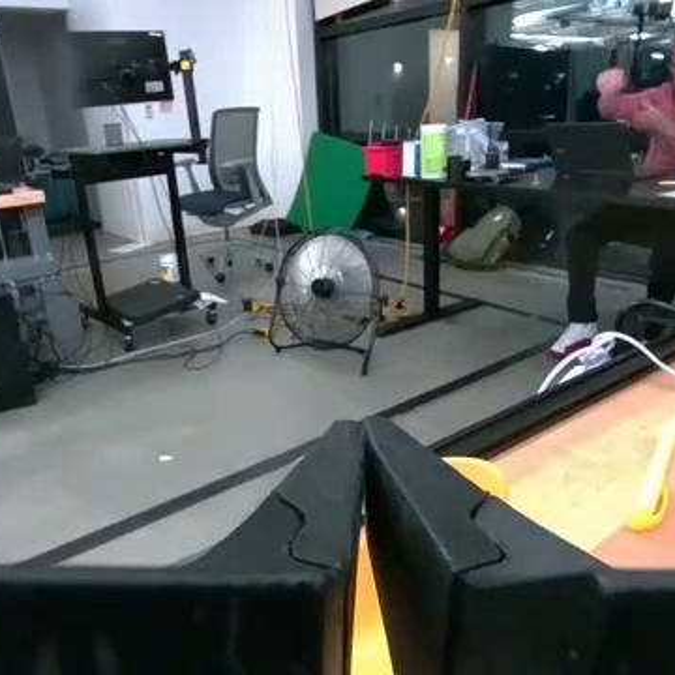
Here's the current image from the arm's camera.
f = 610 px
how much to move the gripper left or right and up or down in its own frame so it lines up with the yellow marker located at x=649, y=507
Right by 19.8 centimeters, down by 16.5 centimeters
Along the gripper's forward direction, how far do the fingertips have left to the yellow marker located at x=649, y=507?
About 21.7 centimeters
